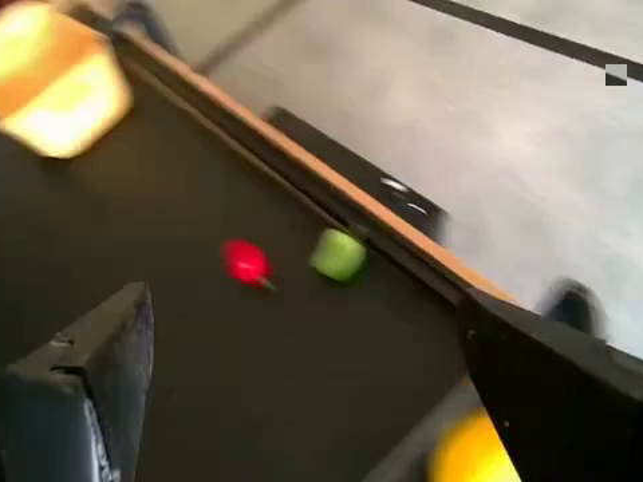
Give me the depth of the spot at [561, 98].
144.9 centimeters

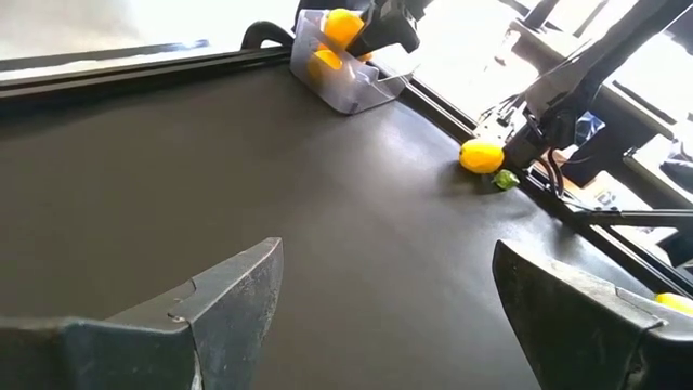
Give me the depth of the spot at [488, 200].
50.7 centimeters

